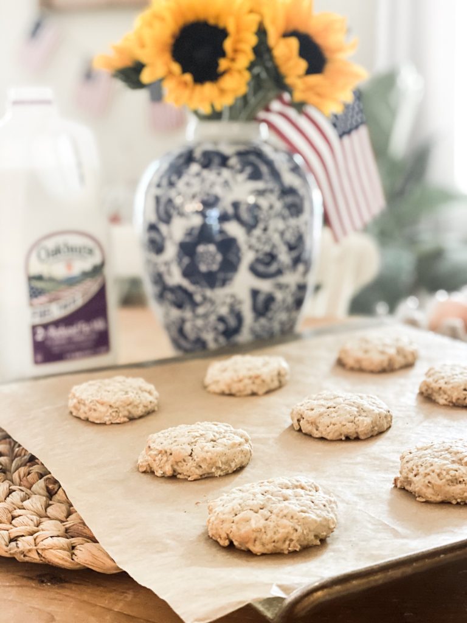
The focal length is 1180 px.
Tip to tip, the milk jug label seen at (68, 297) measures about four inches.
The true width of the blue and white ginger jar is six inches.
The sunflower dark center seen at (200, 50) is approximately two inches in width.
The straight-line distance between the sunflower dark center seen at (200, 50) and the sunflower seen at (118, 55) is three inches.
